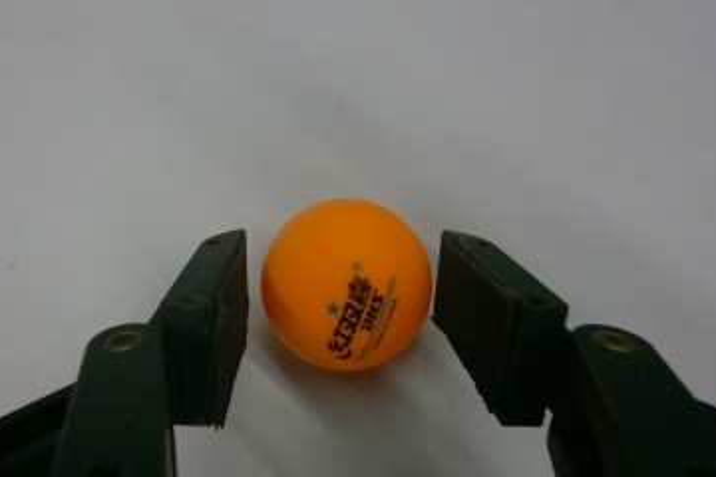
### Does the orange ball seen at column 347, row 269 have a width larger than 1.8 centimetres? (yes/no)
Yes

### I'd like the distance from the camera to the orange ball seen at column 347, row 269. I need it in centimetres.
7.3 centimetres from the camera.

